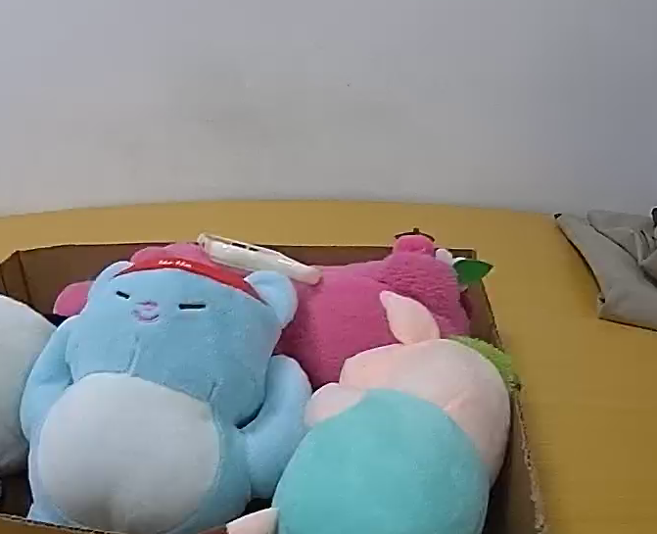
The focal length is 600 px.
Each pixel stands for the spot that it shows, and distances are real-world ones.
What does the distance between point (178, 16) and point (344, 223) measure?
426mm

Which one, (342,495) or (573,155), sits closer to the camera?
(342,495)

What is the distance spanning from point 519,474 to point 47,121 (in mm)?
954

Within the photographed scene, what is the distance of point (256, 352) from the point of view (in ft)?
1.066

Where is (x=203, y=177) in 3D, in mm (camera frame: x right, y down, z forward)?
(-204, -154, 990)

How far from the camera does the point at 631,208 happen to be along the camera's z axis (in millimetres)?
982

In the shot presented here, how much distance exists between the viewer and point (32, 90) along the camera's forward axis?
3.045 feet

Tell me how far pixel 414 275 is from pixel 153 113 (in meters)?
0.709

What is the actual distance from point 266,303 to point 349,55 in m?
0.665

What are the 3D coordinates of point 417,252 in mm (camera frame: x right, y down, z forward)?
(57, -11, 388)

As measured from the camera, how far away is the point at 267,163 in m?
0.980

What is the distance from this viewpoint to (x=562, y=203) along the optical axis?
0.988m

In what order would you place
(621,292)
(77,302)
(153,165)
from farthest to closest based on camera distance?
(153,165) > (621,292) > (77,302)

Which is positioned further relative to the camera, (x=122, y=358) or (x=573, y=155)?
(x=573, y=155)

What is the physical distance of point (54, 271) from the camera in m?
0.566

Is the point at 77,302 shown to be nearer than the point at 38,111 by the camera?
Yes

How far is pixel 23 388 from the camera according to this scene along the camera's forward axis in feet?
1.082

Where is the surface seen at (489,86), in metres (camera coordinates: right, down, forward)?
(0.256, -0.299, 0.921)

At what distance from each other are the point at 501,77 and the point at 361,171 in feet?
0.917

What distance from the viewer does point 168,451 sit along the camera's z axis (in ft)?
0.891

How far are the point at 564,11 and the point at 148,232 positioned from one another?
739 millimetres

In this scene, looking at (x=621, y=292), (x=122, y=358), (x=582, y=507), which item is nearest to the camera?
(x=122, y=358)

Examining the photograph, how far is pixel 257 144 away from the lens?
968mm
